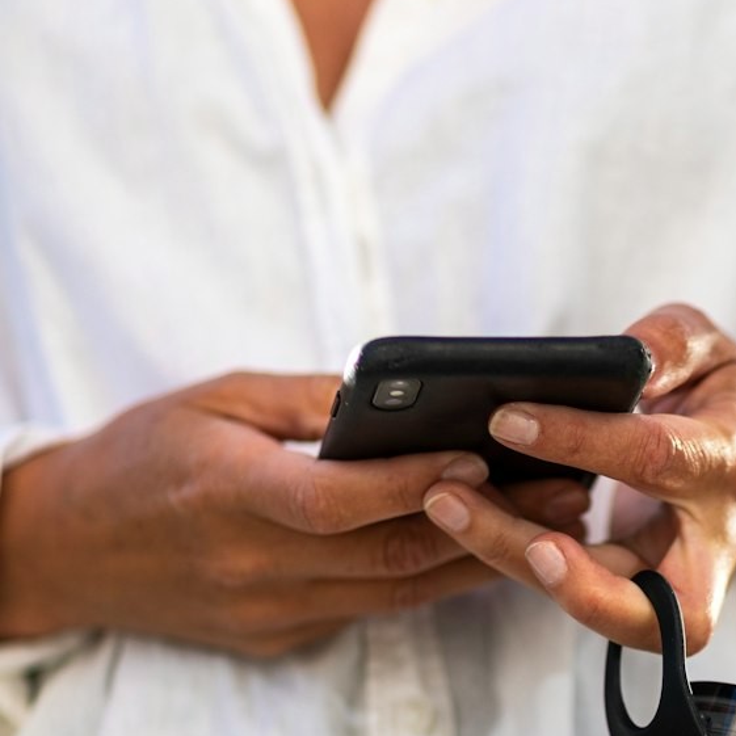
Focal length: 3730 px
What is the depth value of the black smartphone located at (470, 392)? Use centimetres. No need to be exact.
109 cm
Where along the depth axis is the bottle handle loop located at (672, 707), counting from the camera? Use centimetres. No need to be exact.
107 cm
